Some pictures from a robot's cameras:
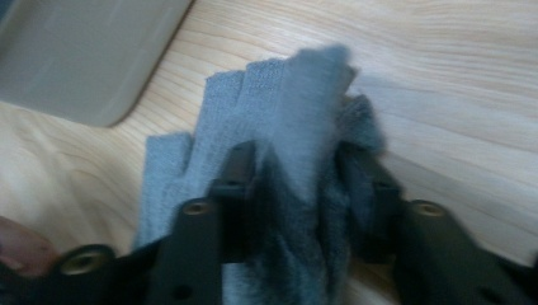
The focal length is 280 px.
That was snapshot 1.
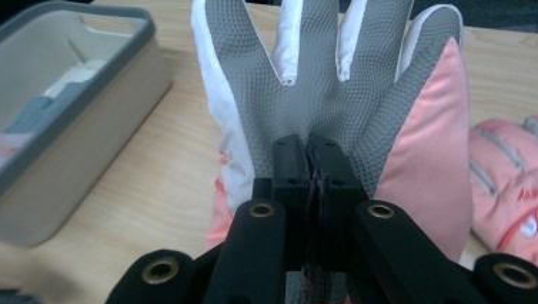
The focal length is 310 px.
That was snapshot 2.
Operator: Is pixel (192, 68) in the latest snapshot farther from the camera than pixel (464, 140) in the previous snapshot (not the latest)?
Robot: yes
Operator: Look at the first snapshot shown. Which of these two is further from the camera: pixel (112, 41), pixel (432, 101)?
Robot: pixel (112, 41)
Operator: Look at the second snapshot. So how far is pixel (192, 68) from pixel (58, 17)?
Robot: 187 millimetres
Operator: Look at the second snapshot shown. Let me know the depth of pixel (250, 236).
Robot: 63 millimetres
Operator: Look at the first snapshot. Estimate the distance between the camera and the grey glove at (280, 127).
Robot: 96 millimetres
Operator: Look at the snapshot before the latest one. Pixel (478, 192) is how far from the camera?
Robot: 91 millimetres
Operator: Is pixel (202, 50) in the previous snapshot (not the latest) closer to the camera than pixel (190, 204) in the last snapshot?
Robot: yes
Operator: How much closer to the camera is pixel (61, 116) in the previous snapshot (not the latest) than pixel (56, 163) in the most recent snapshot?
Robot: 111 millimetres
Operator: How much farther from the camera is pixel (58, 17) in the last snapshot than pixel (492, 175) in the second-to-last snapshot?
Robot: 311 millimetres
